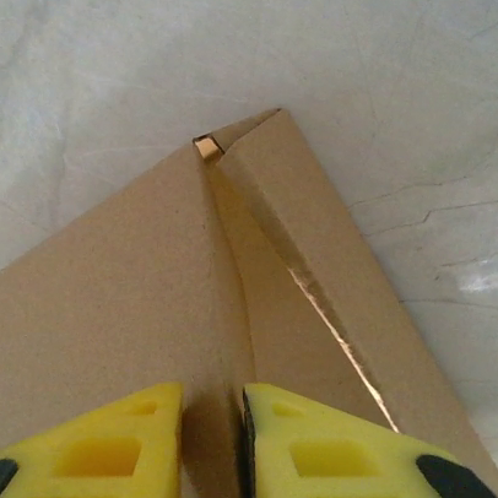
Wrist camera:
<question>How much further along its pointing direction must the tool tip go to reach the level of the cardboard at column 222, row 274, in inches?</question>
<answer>about 0.8 in</answer>
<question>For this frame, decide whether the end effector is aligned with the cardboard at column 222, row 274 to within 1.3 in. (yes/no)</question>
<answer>yes</answer>
